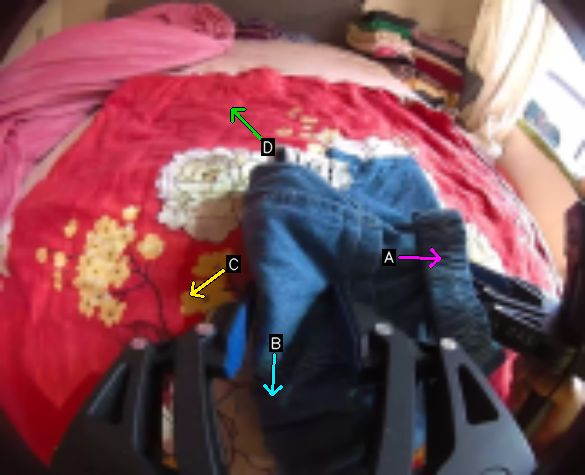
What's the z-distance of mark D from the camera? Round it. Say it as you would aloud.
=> Eleven inches.
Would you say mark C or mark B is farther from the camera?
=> Mark C.
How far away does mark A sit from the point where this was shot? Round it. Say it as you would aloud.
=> Four inches.
